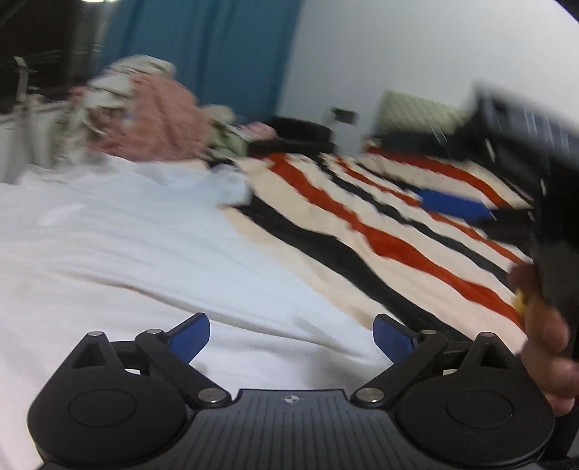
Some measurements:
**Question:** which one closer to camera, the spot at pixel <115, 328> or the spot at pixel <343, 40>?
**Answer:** The spot at pixel <115, 328>.

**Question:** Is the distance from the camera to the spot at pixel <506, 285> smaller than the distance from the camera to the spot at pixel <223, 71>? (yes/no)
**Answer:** Yes.

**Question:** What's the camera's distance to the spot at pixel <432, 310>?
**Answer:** 382 millimeters.

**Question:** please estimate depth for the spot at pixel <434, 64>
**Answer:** 1074 millimeters.

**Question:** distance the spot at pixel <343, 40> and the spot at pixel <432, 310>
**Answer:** 1809 millimeters.

